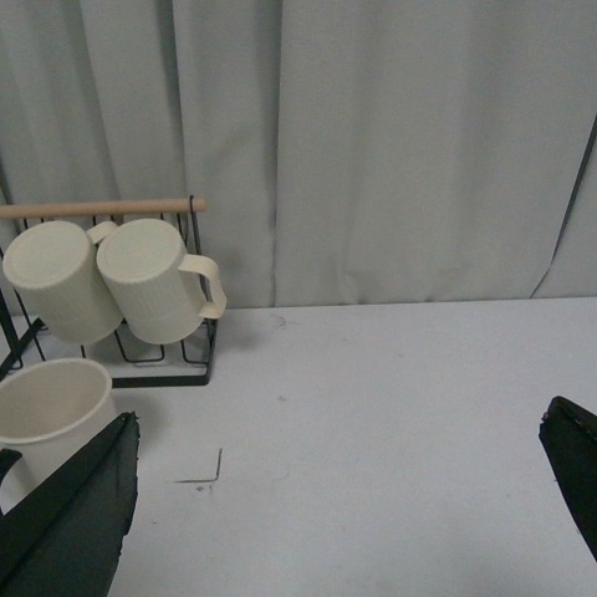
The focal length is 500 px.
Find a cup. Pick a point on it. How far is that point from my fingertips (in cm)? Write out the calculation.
Where the fingertips would meet: pixel (319, 415), depth ≈ 10.0 cm
Cup: pixel (44, 416), depth ≈ 41.8 cm
Ahead = object depth − fingertip depth = 41.8 − 10.0 = 31.8 cm
Right of the fingertips ≈ -20.8 cm
Down from the fingertips ≈ 7.2 cm
Total distance = √(ahead² + right² + down²) = √(31.8² + (-20.8)² + 7.2²) = 38.7 cm
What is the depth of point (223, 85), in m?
0.466
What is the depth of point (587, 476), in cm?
8.6
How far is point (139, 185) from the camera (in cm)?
52.1
